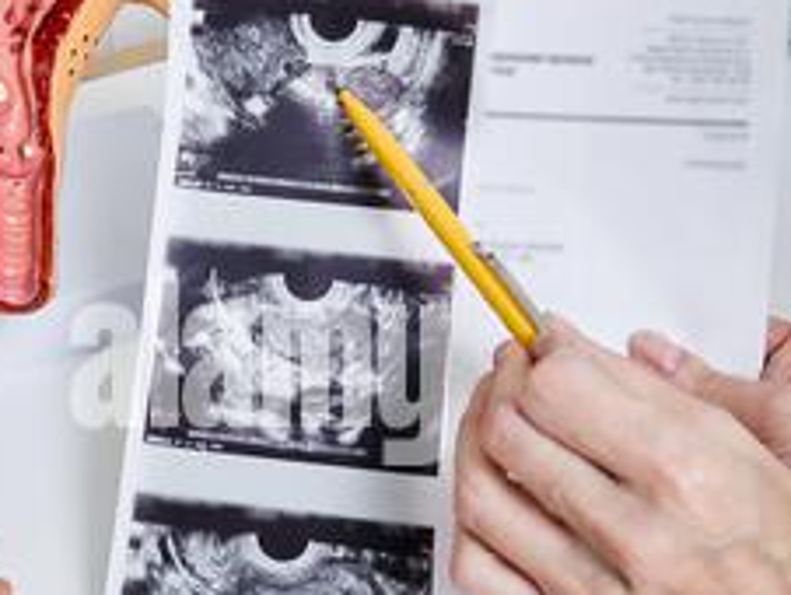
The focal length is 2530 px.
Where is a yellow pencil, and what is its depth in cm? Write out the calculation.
Position in the image: (446, 225)
Opposite edges: (341, 92), (537, 337)
Size in pixels = √((537 - 341)² + (337 - 92)²) = 314 px
True size ≈ 10.5 cm
Depth = focal length · true size / size in pixels = 2530 · 10.5 / 314 = 84.6 cm
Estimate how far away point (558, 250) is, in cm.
91.0
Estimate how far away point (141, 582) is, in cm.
86.5
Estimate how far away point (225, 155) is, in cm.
90.4
